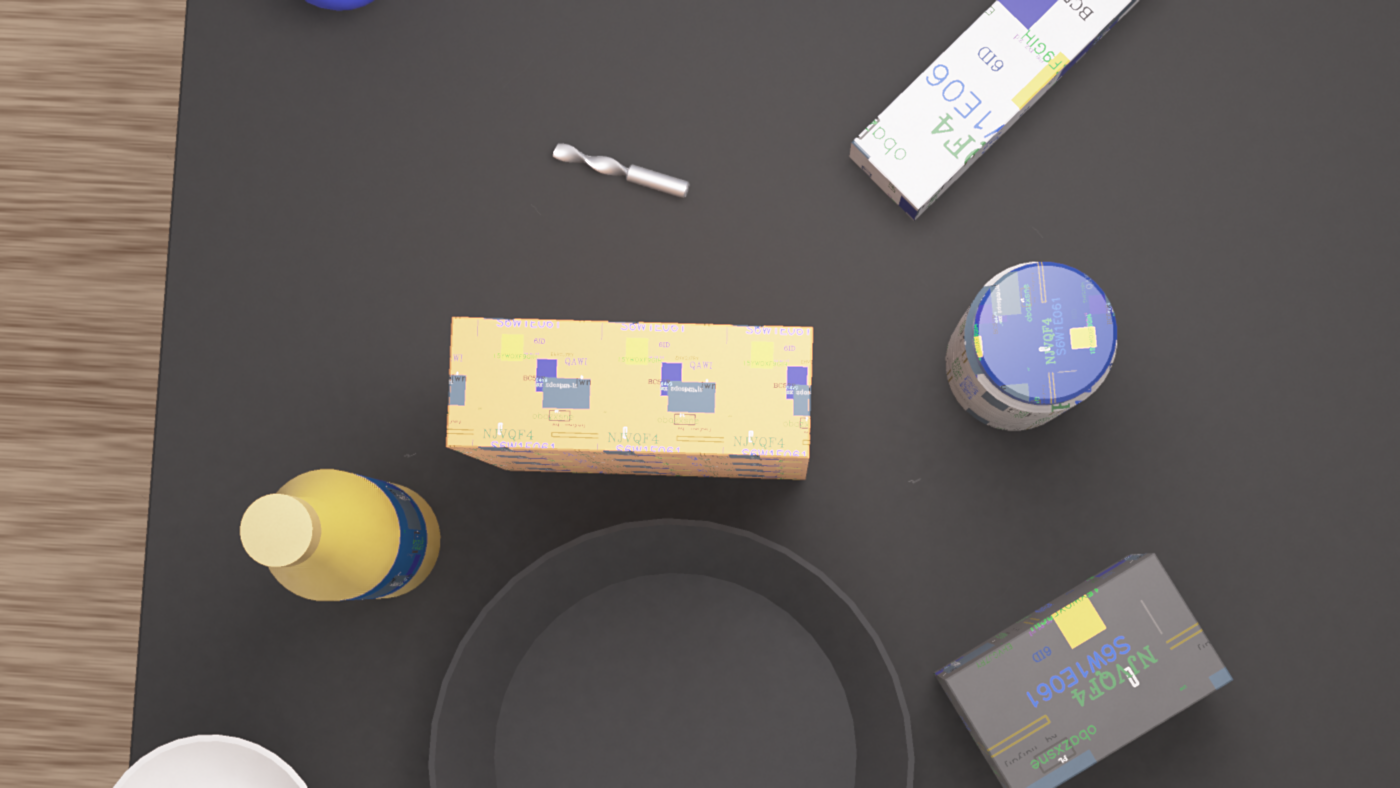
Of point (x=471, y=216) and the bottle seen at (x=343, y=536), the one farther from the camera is point (x=471, y=216).
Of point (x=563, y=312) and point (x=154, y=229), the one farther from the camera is point (x=154, y=229).
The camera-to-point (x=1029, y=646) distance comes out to 39.5 inches.
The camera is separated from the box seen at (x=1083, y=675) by 39.4 inches.
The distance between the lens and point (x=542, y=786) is 42.6 inches.
